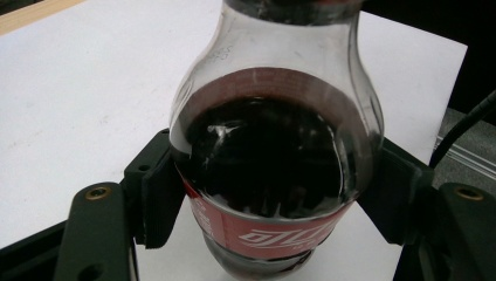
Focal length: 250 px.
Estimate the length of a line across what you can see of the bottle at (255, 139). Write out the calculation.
Actual span ≈ 6.7 cm
Edges: (171, 139), (381, 139)
Span in pixels = 381 − 171 = 210 px
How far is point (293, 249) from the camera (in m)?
0.088
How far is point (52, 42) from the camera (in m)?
0.317
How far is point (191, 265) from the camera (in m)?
0.178
